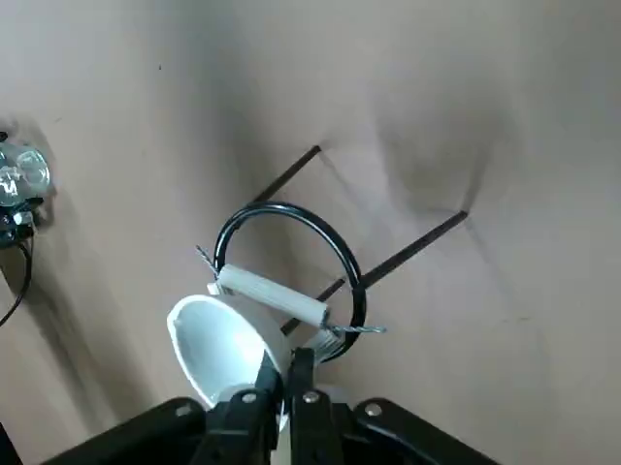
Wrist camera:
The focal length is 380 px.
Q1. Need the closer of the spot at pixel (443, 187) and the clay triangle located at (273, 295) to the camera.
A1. The clay triangle located at (273, 295)

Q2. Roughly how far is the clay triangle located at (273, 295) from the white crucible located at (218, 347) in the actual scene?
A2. 1.4 inches

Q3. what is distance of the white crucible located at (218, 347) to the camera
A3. 6.6 inches

